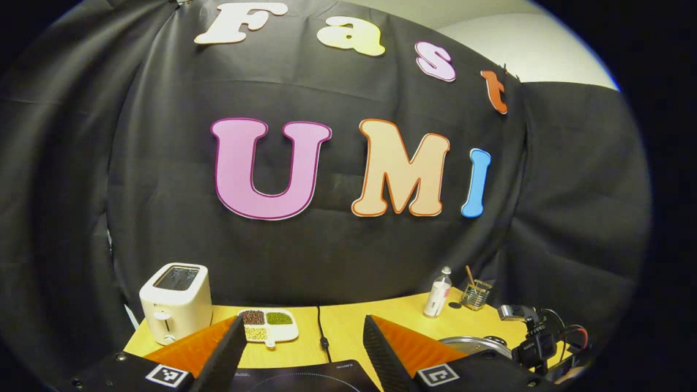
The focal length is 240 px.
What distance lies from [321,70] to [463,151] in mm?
547

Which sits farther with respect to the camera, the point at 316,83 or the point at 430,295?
the point at 430,295

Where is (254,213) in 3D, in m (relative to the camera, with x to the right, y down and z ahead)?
(-0.235, 0.049, 0.551)

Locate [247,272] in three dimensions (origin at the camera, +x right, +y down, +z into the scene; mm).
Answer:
(-274, 238, 566)

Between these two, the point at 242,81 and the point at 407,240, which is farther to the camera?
the point at 407,240

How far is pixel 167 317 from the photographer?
27.1 cm

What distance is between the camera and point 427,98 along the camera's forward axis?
679 millimetres

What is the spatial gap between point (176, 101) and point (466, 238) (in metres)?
1.096

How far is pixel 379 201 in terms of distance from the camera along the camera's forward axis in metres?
0.650

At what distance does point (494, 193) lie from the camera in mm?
856

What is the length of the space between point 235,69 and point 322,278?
2.367 ft

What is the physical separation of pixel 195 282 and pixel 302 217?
0.320 meters

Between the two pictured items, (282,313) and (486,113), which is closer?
(282,313)

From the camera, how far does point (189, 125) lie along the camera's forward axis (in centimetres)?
47.4

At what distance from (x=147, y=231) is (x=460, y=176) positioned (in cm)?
100.5

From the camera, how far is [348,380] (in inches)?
11.40

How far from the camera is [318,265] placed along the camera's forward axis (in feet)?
2.071

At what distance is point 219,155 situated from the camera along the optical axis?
50.6cm

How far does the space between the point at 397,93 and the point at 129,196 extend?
843 millimetres

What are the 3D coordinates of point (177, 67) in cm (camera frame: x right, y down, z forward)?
(-45.7, -44.7, 43.9)

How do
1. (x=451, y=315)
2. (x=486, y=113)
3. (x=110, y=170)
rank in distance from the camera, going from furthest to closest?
(x=486, y=113) → (x=451, y=315) → (x=110, y=170)

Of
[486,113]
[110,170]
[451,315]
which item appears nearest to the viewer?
[110,170]

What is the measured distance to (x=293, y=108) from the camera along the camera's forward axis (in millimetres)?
551
